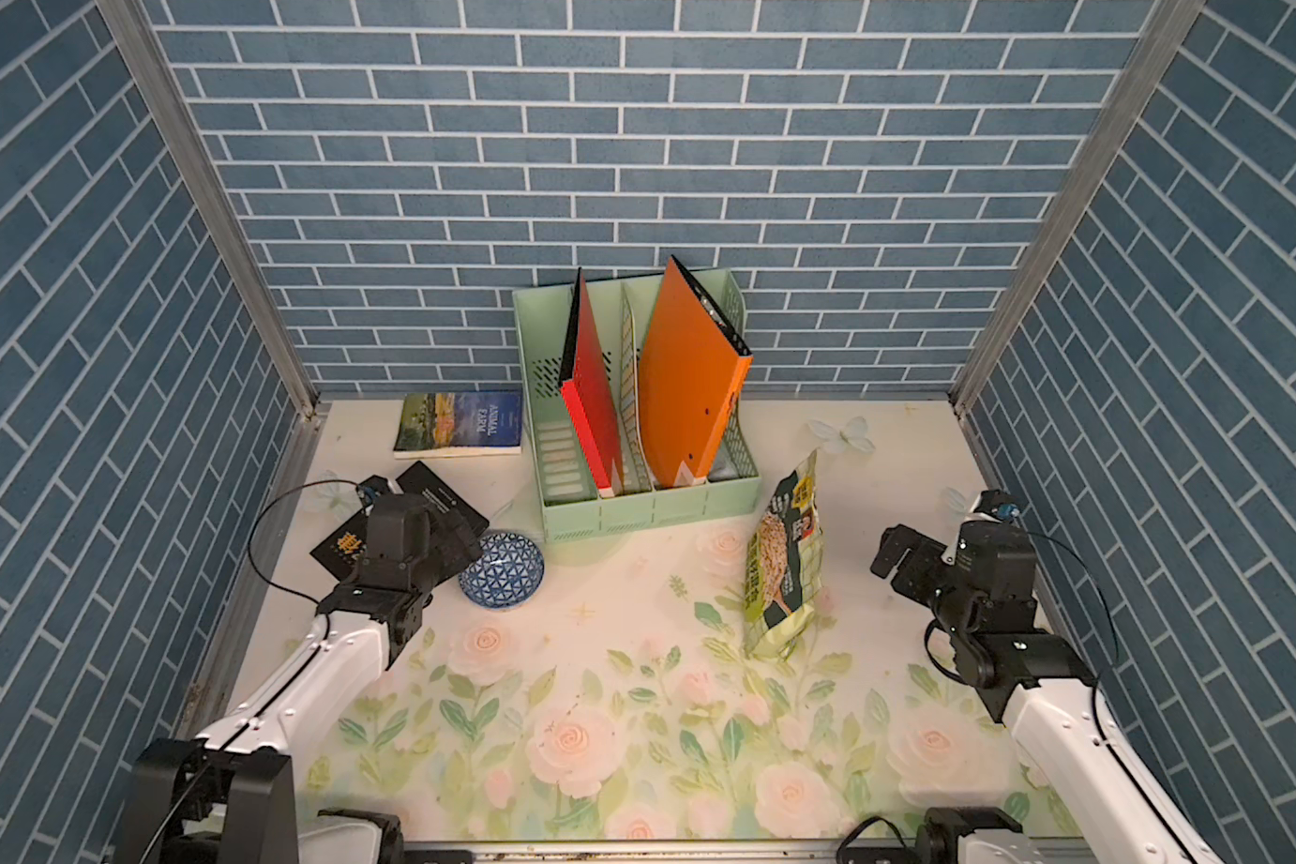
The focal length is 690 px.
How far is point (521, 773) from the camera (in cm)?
82.9
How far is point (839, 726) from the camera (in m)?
0.870
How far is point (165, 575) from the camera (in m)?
0.874
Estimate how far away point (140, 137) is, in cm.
83.9
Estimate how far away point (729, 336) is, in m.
0.871
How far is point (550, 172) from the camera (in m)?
0.944
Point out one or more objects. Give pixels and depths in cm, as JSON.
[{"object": "landscape cover book", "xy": [431, 424], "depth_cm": 118.0}]
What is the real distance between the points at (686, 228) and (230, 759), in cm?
85.2
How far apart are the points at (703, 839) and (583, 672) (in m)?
0.243
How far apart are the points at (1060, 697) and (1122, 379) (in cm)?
55.5
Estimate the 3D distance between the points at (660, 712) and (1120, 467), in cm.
67.7
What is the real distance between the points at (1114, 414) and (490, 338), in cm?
91.3
